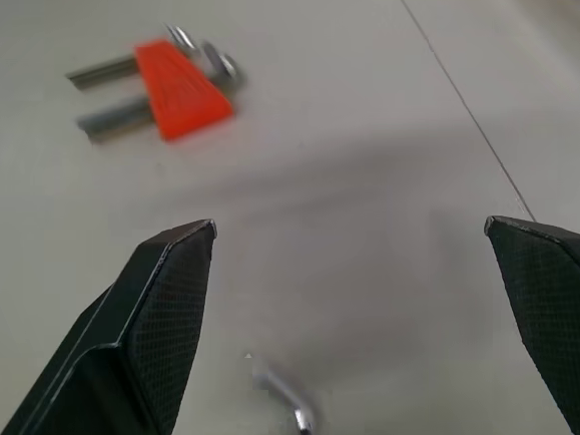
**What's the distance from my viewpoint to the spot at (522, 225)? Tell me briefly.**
In camera coordinates, the spot at (522, 225) has a depth of 88 millimetres.

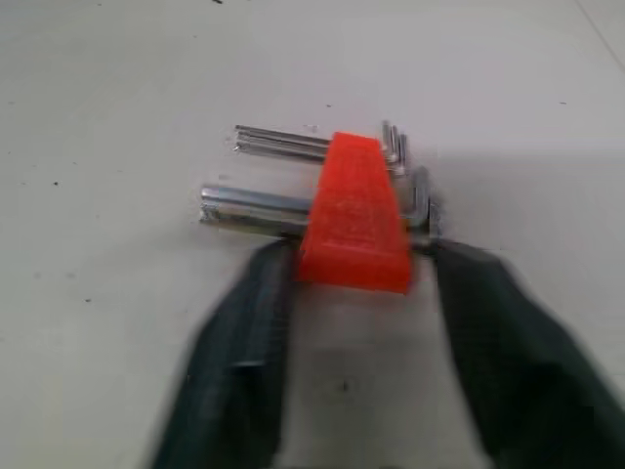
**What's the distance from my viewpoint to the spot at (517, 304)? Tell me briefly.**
In camera coordinates, the spot at (517, 304) has a depth of 69 millimetres.

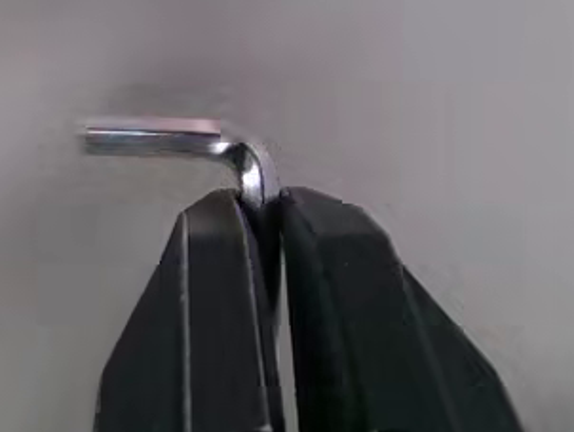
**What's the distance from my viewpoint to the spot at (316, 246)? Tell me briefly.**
In camera coordinates, the spot at (316, 246) has a depth of 78 millimetres.

